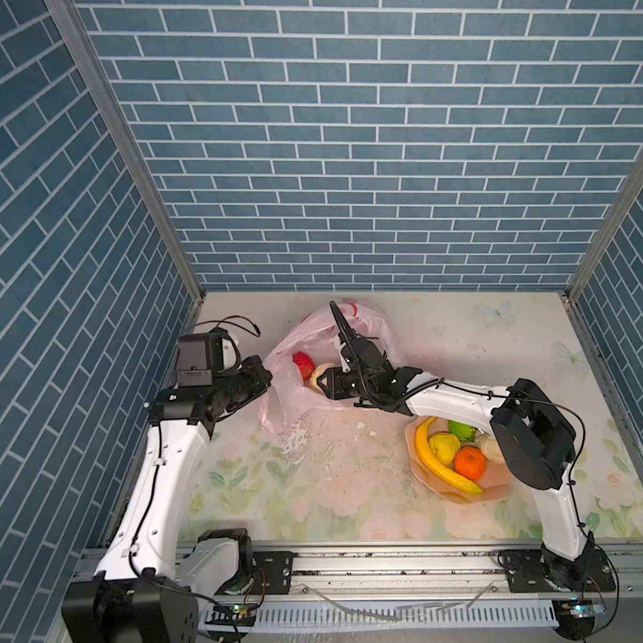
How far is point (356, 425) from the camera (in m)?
0.952
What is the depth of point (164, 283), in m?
1.089
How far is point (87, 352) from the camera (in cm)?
78.1
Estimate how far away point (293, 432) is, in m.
0.940
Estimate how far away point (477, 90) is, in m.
0.824
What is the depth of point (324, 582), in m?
0.747
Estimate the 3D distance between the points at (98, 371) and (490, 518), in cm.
86.4
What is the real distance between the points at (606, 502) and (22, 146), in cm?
127.6
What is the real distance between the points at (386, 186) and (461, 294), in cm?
43.1
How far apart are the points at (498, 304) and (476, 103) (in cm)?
57.9
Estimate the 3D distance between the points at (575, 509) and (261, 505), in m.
0.599
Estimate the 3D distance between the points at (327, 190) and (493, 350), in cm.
61.7
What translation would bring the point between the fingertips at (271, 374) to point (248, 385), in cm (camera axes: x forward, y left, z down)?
-11.2, 1.1, 0.6
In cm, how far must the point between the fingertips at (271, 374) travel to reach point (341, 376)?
14.2
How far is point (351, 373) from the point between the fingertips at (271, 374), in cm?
17.9
